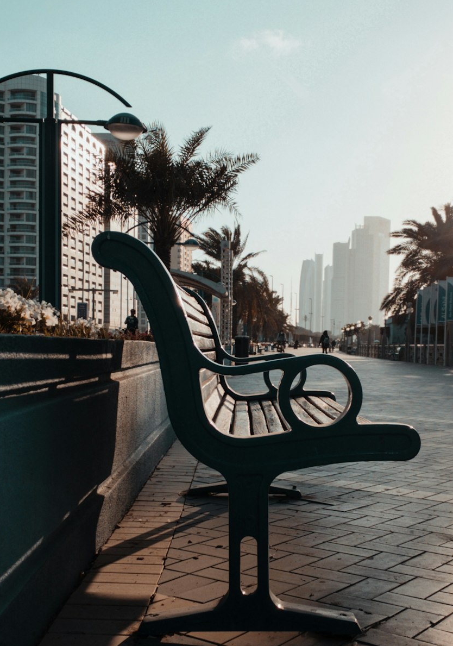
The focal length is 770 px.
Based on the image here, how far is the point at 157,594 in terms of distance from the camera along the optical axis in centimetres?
300

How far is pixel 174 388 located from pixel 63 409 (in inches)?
16.8

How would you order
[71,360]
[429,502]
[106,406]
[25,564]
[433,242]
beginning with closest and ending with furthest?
1. [25,564]
2. [71,360]
3. [106,406]
4. [429,502]
5. [433,242]

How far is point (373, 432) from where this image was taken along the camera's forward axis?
2.54m

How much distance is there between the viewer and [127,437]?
14.6ft

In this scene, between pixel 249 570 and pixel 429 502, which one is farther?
pixel 429 502

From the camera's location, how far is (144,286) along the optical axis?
2.64 metres

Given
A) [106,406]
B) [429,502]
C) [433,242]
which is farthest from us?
[433,242]

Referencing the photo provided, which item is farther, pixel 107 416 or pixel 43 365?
pixel 107 416

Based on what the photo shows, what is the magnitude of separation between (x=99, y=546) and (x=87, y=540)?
30cm

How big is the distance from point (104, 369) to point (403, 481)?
2.98 meters

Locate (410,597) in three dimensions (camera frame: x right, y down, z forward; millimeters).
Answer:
(728, 1087, 3019)

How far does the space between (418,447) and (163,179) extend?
17.9 metres

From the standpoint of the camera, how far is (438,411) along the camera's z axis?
11612 millimetres

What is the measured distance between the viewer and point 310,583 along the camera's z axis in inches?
124

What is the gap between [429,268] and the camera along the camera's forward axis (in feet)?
136

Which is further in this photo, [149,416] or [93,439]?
[149,416]

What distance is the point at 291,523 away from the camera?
13.8 ft

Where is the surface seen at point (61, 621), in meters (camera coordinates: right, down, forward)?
(-0.58, 1.04, 2.67)

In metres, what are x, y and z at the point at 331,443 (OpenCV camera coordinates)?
(0.35, 0.40, 2.55)

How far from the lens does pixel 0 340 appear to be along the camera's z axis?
2.01 meters

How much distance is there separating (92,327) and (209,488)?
1282 mm

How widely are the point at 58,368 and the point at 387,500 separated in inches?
117
